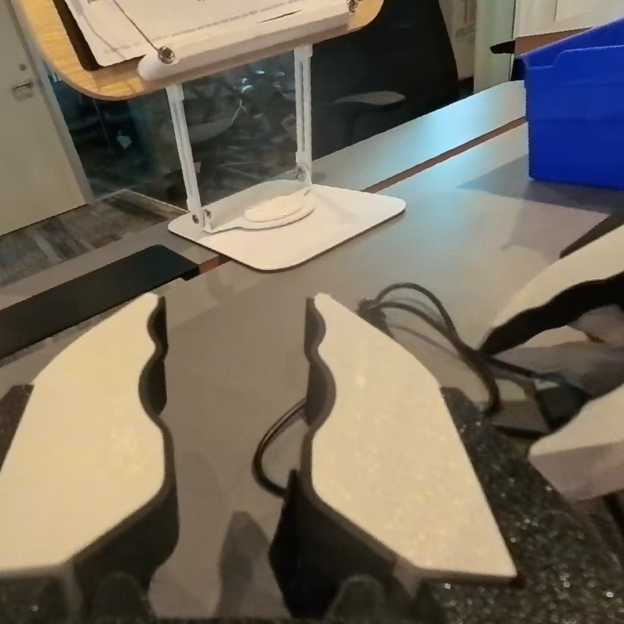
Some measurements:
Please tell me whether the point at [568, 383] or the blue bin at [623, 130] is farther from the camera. the blue bin at [623, 130]
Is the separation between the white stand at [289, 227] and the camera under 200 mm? no
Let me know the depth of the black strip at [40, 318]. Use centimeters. 37.9 cm
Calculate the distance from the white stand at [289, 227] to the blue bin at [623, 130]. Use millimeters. 260 mm
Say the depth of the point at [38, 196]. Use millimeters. 3304 mm
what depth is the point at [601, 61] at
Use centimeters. 37.9 cm
